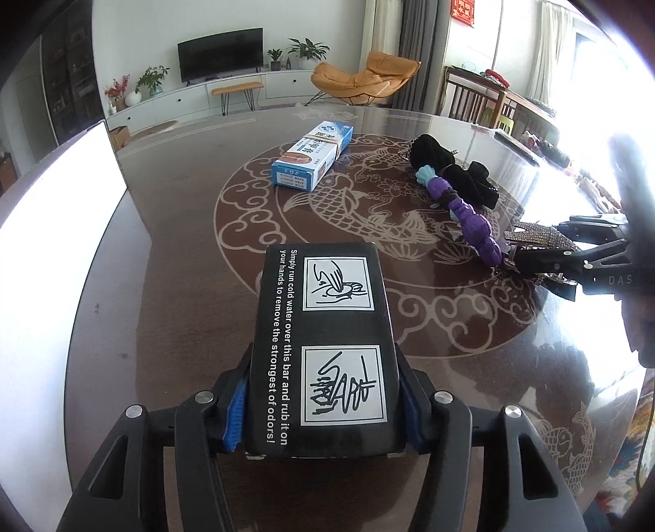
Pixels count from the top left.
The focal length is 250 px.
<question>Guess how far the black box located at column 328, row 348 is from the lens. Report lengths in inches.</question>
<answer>3.8</answer>
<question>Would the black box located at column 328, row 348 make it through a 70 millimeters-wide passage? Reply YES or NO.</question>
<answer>YES</answer>
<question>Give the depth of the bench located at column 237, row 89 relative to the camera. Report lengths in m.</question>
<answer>1.712</answer>
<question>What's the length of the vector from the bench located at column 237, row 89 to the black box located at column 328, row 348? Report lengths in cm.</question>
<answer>256.1</answer>
